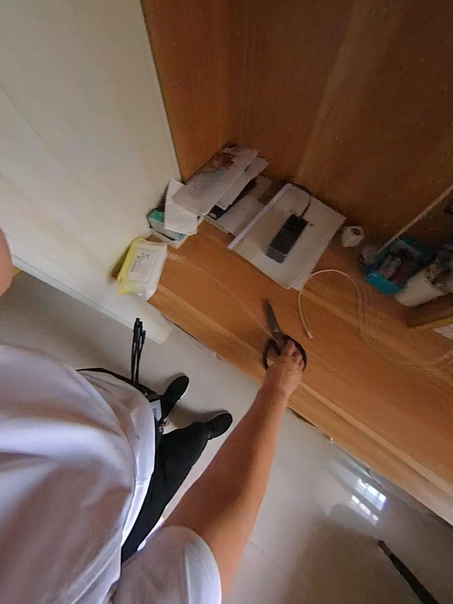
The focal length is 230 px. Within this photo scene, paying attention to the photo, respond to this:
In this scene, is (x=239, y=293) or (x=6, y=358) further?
(x=239, y=293)

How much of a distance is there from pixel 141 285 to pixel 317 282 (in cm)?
49.4

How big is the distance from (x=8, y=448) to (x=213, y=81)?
2.175 ft

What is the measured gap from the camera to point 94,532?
0.16 metres

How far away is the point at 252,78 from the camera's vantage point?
0.47m

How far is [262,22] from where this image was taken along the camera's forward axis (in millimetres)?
358

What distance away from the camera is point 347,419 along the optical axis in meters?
0.53

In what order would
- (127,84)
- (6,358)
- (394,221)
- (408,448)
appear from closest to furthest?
(6,358), (127,84), (408,448), (394,221)

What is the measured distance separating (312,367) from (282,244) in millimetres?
334

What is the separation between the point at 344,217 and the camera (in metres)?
0.69

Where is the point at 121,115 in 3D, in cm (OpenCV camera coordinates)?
(-19.9, -35.4, 42.9)

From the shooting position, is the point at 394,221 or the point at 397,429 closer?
the point at 397,429

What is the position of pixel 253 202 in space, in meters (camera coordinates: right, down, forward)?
(0.085, -0.318, 0.721)

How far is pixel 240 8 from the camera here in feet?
1.08

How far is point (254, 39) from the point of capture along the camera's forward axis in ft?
1.27

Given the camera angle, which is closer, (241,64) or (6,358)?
(6,358)

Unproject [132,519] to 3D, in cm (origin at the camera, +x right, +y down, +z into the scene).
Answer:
(-13.8, 31.8, 33.1)

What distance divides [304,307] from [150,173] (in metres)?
0.53

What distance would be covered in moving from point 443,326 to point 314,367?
14.18 inches

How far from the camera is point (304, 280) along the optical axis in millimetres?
652

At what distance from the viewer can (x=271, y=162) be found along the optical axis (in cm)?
69.8

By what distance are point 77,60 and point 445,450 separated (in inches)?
39.96

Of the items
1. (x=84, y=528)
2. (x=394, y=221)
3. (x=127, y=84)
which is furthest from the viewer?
(x=394, y=221)
